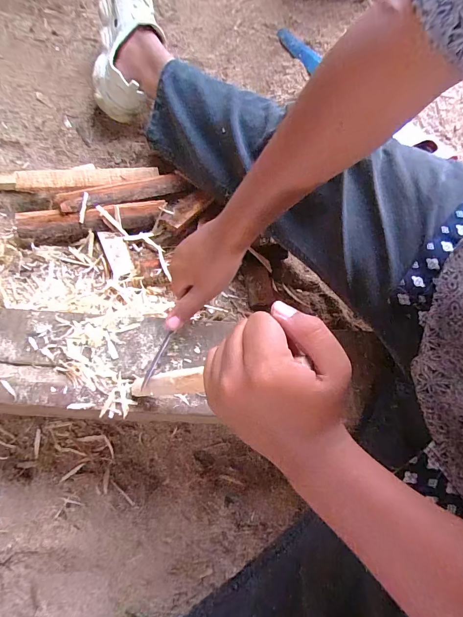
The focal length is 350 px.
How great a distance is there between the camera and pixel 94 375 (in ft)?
1.342

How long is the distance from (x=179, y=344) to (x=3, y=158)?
0.536 meters

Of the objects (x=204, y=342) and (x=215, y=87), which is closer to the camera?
(x=204, y=342)

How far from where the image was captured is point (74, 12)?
77.3cm

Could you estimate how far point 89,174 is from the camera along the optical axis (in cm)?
61.6

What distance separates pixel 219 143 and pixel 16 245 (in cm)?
37.5

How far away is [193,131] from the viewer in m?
0.550

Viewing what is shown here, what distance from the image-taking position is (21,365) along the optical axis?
0.412 meters

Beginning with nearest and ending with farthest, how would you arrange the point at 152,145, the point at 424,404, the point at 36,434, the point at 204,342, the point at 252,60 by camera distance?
the point at 424,404 < the point at 204,342 < the point at 36,434 < the point at 152,145 < the point at 252,60

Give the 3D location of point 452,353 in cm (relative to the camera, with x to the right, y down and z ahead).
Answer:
(19.6, 4.0, 30.6)

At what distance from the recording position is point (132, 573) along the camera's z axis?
47.2 centimetres

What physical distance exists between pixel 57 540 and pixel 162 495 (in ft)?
0.477

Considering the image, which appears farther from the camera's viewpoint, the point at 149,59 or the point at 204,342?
the point at 149,59

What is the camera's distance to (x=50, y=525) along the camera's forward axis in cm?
47.9

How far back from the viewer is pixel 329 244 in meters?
0.431

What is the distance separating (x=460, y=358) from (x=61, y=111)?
0.791 meters

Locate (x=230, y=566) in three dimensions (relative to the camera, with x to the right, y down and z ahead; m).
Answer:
(-0.002, 0.370, 0.495)

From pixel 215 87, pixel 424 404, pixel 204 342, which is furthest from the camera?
pixel 215 87

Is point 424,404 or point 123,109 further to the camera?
point 123,109

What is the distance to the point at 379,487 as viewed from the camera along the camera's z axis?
0.775 ft

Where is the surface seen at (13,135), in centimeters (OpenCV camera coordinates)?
(-41.7, -33.2, 66.4)

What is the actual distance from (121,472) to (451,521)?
42.7cm

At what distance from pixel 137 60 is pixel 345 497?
2.346 feet
